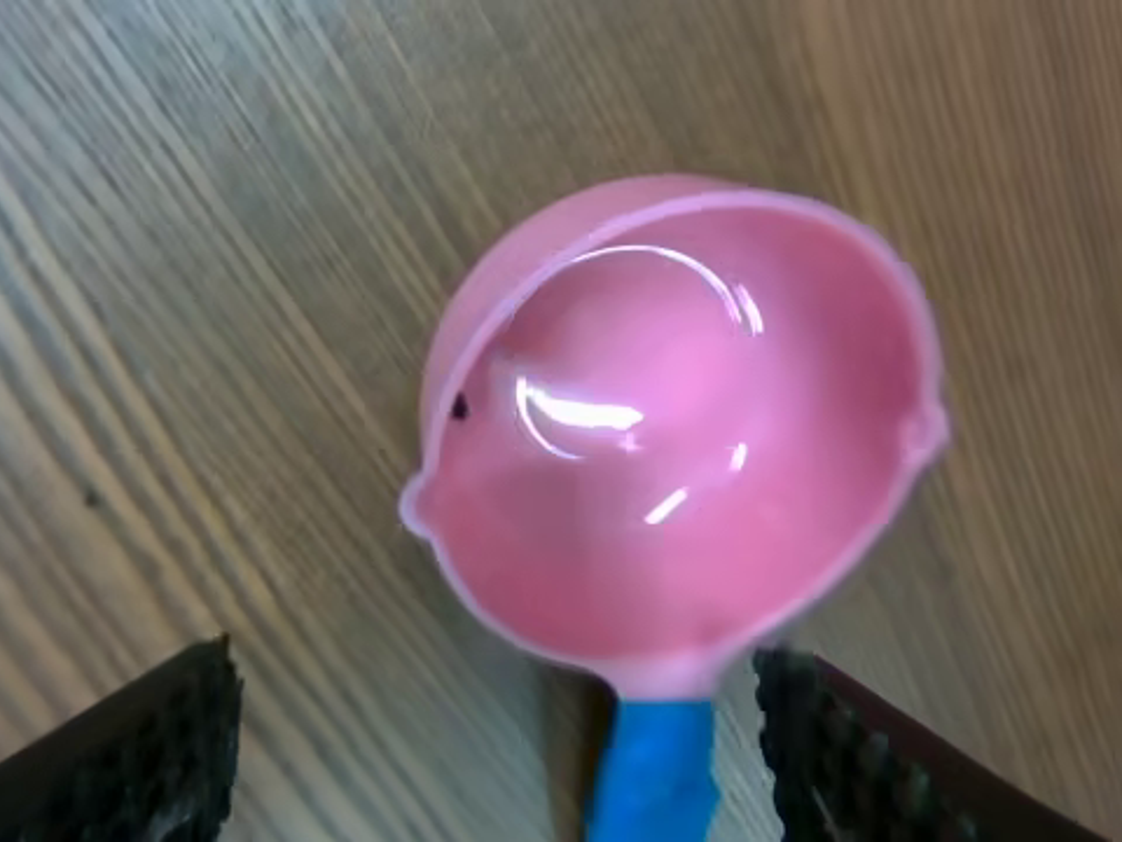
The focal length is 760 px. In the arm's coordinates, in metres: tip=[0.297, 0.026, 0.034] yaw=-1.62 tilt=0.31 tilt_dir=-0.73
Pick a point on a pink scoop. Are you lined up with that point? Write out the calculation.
Pink scoop: pixel (679, 422)
Where the gripper would land: (491, 641)
Offset right in the picture ≈ 0.037 m
Offset up in the picture ≈ 0.025 m
Picture right, in the arm's axes = (cos(yaw), sin(yaw)) = (cos(-1.62), sin(-1.62)) = (-0.049, -0.999)
Picture up, in the arm's axes = (-sin(yaw), cos(yaw)) = (0.999, -0.049)
Move = offset right × picture right + offset up × picture up = 0.037 × (-0.049, -0.999) + 0.025 × (0.999, -0.049) = (0.023, -0.038) m
New position = tip + move = (0.297, 0.026) + (0.023, -0.038) = (0.320, -0.012) m
Length of the move = √(0.023² + (-0.038)²) = 0.044 m
Lined up (within 0.02 m)? 0.044 ≥ 0.02, so no
